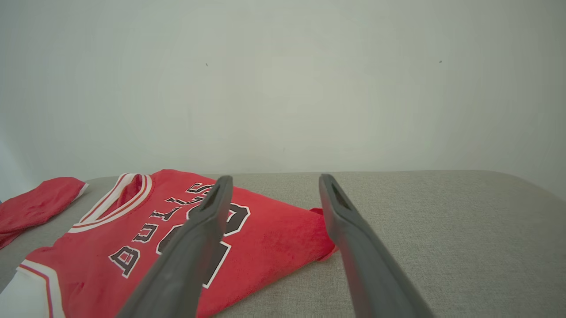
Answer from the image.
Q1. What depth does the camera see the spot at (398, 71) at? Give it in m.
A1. 0.503 m

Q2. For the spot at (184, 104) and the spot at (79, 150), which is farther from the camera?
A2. the spot at (79, 150)

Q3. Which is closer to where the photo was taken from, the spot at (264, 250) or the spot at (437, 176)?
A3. the spot at (264, 250)

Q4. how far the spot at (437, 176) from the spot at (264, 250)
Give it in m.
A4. 0.368 m

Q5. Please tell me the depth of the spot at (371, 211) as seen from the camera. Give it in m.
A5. 0.312 m

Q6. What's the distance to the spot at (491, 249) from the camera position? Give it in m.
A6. 0.234 m

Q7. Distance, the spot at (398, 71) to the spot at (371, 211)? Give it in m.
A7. 0.381 m

